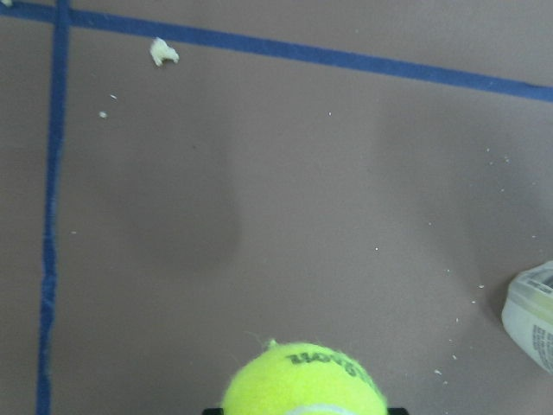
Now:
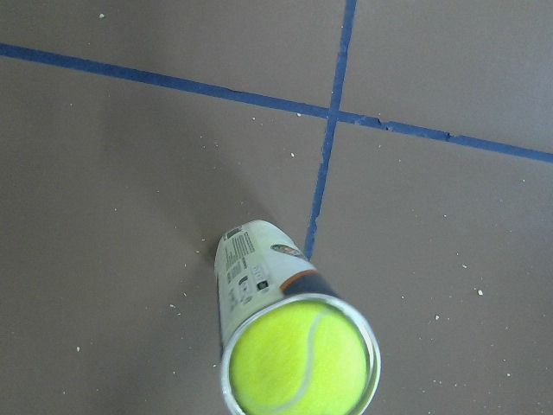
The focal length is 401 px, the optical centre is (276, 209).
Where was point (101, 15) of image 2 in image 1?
out of view
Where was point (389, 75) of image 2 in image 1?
out of view
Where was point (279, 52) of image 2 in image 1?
out of view
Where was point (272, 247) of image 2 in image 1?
out of view
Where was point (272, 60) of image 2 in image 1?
out of view
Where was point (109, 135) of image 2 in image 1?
[374, 151]
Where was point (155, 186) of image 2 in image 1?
[428, 217]
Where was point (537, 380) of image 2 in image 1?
out of view
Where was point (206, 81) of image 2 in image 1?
[502, 73]
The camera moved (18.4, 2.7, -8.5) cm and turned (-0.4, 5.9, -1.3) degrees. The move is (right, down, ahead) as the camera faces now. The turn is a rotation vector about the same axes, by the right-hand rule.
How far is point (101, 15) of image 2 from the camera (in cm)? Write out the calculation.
In image 1: out of view, so can't triangulate
Depth by eye: about 33.6 cm
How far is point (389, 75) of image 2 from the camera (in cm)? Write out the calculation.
In image 1: out of view, so can't triangulate
Depth by eye: about 38.9 cm
